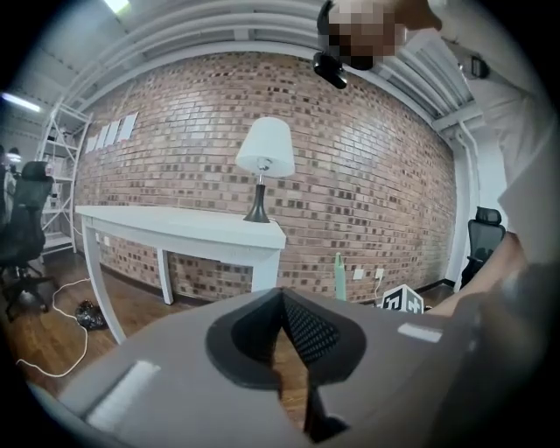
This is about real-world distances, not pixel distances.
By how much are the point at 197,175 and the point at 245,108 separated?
1.968ft

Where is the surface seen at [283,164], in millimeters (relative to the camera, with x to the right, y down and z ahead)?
(13, -196, 413)

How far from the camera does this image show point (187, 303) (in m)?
0.824

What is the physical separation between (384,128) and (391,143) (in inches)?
6.56

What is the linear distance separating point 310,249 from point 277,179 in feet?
1.722

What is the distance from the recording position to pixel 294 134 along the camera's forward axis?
32.11 inches

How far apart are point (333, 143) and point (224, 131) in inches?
31.05

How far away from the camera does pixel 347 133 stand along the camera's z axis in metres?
0.856

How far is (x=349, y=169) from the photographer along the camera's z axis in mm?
881

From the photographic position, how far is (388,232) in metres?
0.970

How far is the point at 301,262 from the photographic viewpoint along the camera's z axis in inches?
35.48

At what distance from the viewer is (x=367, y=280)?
38.87 inches

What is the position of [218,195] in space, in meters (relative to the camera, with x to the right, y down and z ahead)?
(-0.402, -0.187, 0.804)

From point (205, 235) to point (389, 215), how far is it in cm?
132.5

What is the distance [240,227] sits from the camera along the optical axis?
270 millimetres

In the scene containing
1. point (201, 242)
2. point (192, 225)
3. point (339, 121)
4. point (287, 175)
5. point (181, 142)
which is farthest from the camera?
point (339, 121)

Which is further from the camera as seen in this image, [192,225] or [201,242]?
[201,242]

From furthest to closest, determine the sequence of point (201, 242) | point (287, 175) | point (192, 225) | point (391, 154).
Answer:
point (391, 154)
point (287, 175)
point (201, 242)
point (192, 225)

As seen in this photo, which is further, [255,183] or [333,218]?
[333,218]

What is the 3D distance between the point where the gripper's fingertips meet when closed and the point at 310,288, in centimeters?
95.0

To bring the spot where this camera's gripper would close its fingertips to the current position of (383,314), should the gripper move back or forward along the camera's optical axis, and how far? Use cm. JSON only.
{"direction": "back", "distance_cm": 6.0}

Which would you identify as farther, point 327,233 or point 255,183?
point 327,233

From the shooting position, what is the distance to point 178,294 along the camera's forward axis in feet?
2.669

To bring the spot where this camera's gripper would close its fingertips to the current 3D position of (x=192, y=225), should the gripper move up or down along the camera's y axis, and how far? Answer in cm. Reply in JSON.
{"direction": "up", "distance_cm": 5.1}

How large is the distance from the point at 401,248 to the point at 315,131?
4.292 ft

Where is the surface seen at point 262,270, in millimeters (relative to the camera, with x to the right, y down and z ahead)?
(-35, 95, 257)

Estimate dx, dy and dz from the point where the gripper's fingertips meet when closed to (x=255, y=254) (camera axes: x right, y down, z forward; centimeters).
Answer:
(-5.5, 0.6, 14.3)
